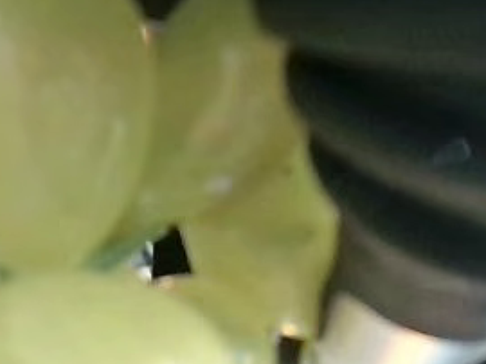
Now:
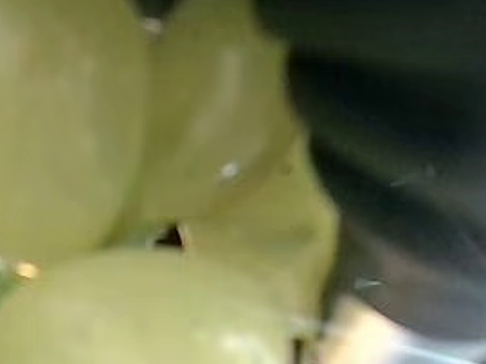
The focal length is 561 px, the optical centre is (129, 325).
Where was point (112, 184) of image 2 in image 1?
moved
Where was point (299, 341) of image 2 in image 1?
on the gripper
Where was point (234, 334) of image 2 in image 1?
moved
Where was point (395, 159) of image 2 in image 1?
on the gripper
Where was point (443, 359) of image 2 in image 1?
on the gripper
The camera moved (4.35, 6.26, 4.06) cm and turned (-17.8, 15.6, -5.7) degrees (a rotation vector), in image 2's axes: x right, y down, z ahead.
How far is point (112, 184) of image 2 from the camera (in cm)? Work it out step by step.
Match in image 1: it moved, so can't triangulate
Estimated depth: about 6.6 cm
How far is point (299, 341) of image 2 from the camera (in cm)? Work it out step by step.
Match in image 1: it moves with the camera, so can't triangulate
Estimated depth: about 8.8 cm
